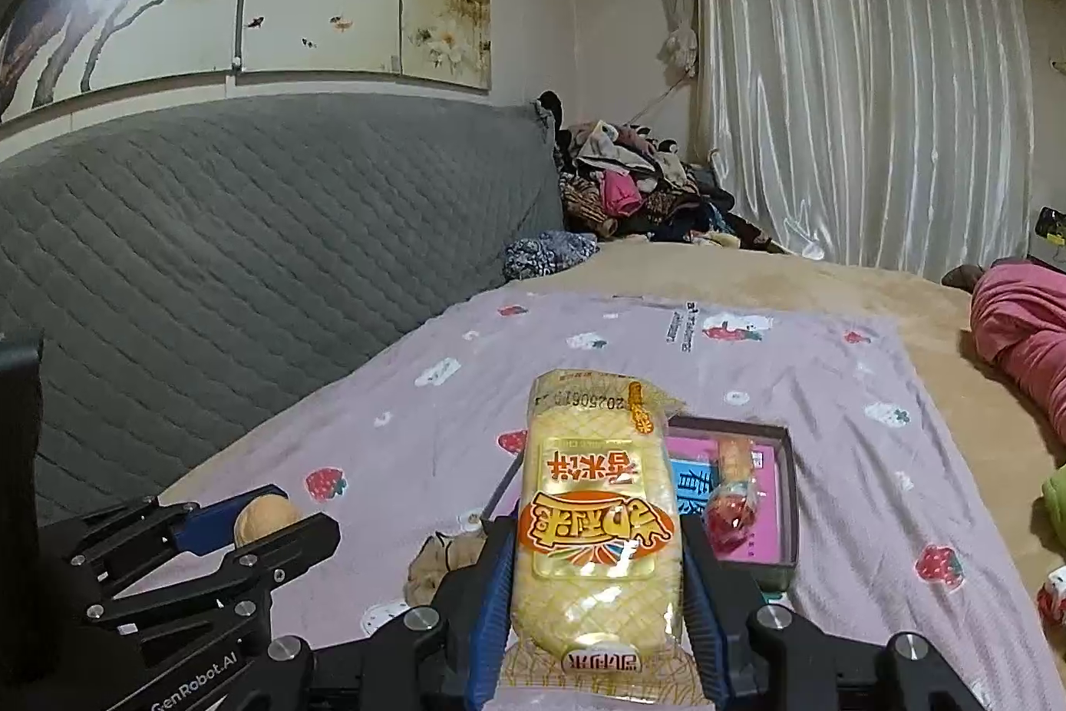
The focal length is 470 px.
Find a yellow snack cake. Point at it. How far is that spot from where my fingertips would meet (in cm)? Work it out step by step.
Where the fingertips would meet: pixel (603, 536), depth ≈ 12.9 cm
Yellow snack cake: pixel (597, 553), depth ≈ 10.0 cm
Forward = object depth − fingertip depth = 10.0 − 12.9 = -2.9 cm
Right of the fingertips ≈ -0.1 cm
Down from the fingertips ≈ -0.4 cm
Total distance = √(forward² + right² + down²) = √((-2.9)² + (-0.1)² + (-0.4)²) = 2.9 cm
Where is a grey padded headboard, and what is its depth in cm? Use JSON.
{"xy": [209, 262], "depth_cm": 53.5}
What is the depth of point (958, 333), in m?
0.912
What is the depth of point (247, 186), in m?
0.579
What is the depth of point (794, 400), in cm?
64.0
